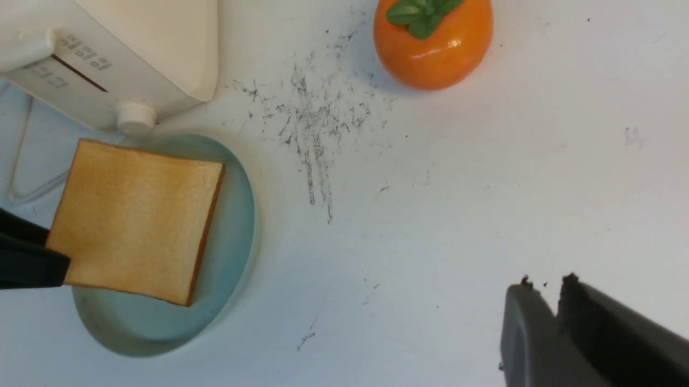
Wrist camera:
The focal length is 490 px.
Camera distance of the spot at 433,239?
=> about 13.0 inches
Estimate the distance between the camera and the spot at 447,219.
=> about 13.0 inches
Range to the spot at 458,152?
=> about 13.4 inches
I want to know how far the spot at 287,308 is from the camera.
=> about 14.1 inches
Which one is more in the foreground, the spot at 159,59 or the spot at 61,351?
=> the spot at 159,59
